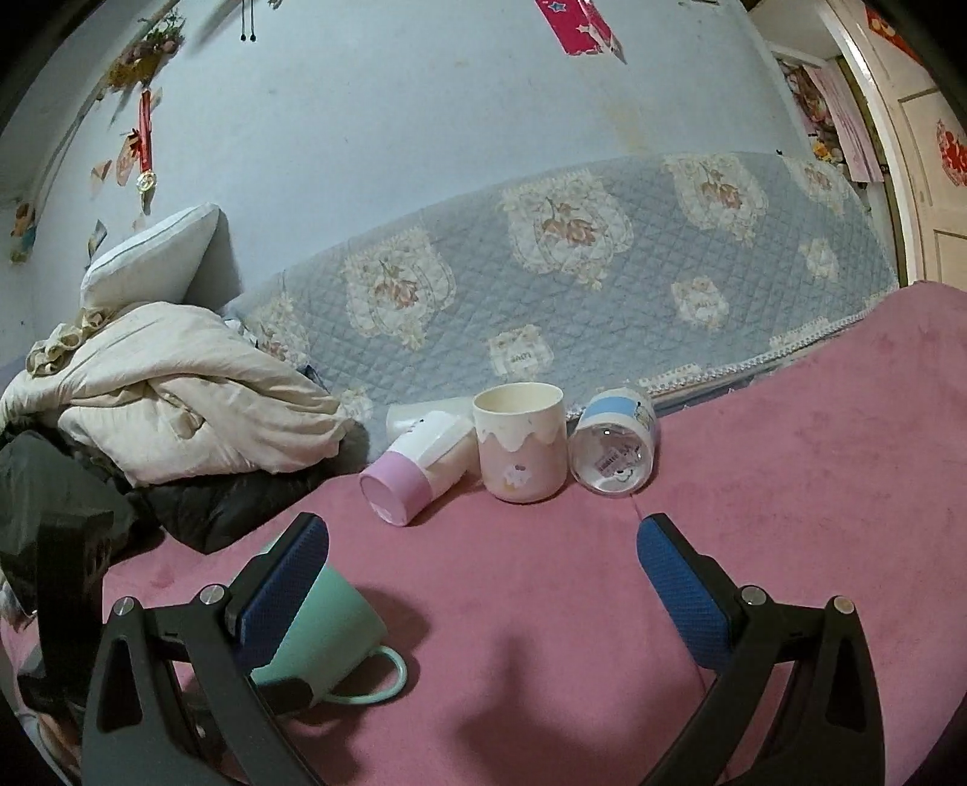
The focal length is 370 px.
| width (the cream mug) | 7.6 cm. |
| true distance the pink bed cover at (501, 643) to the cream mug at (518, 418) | 17.2 cm. |
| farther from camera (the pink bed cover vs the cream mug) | The cream mug. |
